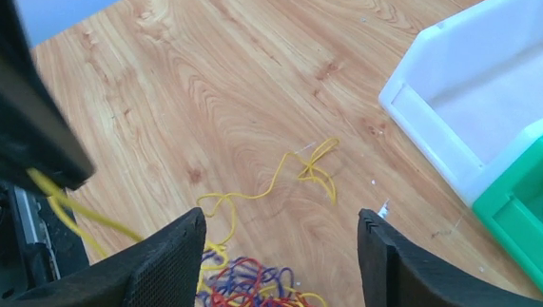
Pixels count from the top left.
Prompt: Which lies at the greater depth: the point at (516, 115) or the point at (528, 172)?
[A] the point at (528, 172)
[B] the point at (516, 115)
Response: [B]

Prompt: So which is further, the point at (479, 234) or the point at (64, 161)?
[A] the point at (64, 161)
[B] the point at (479, 234)
Response: [B]

Prompt: i need the depth for the point at (538, 115)
[A] 208 mm
[B] 84 mm
[C] 132 mm
[D] 328 mm
Response: [D]

Prompt: Report the depth value at the point at (71, 105).
[A] 309 mm
[B] 487 mm
Response: [B]

